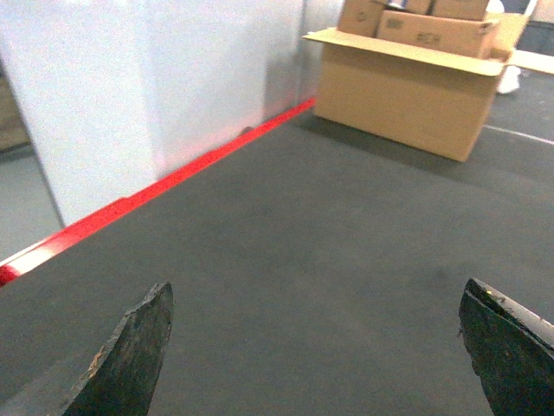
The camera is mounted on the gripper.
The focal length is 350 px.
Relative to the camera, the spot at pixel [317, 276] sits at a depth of 54.4 centimeters.
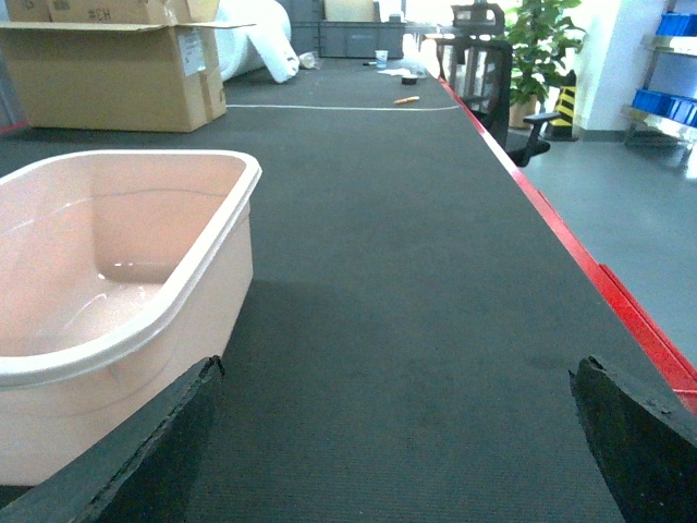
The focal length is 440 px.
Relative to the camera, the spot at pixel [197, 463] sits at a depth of 8.8 centimeters.
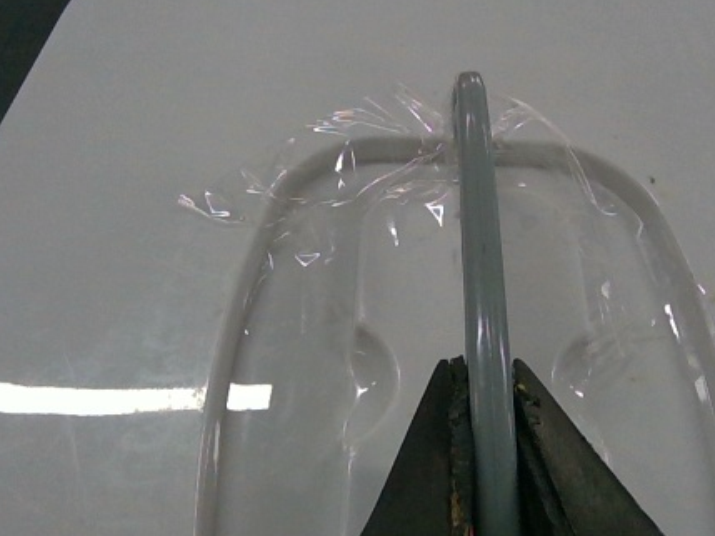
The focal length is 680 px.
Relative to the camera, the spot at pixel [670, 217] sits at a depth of 14.7 centimeters.
